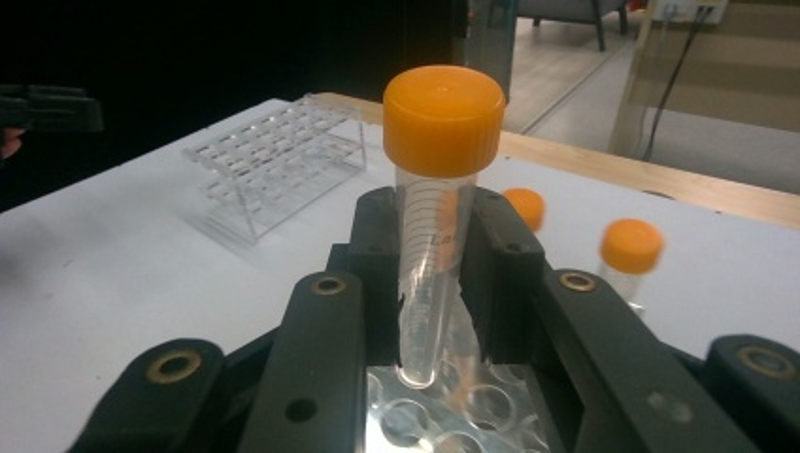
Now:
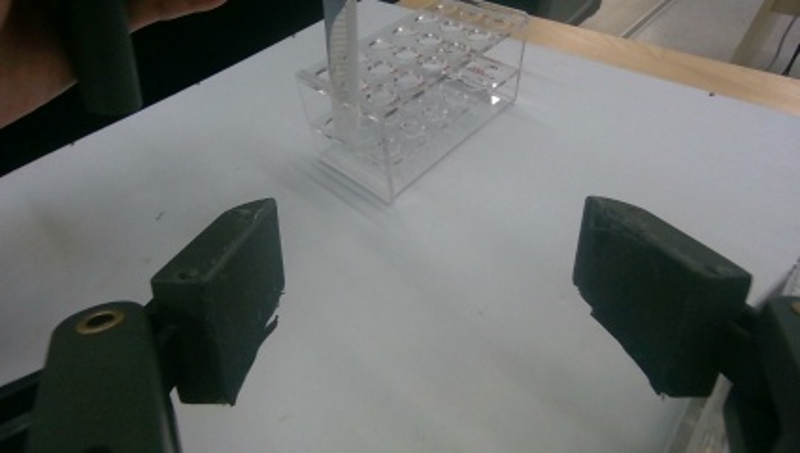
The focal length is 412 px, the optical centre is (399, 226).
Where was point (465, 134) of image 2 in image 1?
[322, 193]
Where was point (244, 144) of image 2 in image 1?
[149, 208]
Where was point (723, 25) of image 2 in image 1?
[609, 113]
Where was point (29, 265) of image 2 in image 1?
out of view
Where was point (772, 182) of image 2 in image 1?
hidden
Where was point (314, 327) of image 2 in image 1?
[177, 331]
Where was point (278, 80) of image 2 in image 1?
[187, 160]
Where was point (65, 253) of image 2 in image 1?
out of view
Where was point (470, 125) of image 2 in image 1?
[327, 186]
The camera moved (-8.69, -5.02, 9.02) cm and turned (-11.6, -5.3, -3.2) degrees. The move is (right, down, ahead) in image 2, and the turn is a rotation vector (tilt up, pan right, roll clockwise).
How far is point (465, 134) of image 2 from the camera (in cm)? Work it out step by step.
In image 1: (322, 193)
Lens distortion: small
Corrected for the turn = (322, 193) rotated by (11.6, 5.3, 3.2) degrees = (363, 104)
Parallax in x = 363 - 465 = -102 px
Pixels from centre = 363 - 399 = -36 px
Depth = (focal length × move right - pixels from centre × move ahead) / parallax = (412 × (-8.69) - (-36) × 9.02) / (-102) = (-3580.28 - (-324.72)) / (-102) = -3255.56 / (-102) = 31.9 cm
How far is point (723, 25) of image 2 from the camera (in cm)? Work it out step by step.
In image 1: (609, 113)
Lens distortion: small
Corrected for the turn = (609, 113) rotated by (11.6, 5.3, 3.2) degrees = (689, 22)
Parallax in x = 689 - 723 = -34 px
Pixels from centre = 689 - 399 = 290 px
Depth = (focal length × move right - pixels from centre × move ahead) / parallax = (412 × (-8.69) - 290 × 9.02) / (-34) = (-3580.28 - 2615.8) / (-34) = -6196.08 / (-34) = 182.2 cm
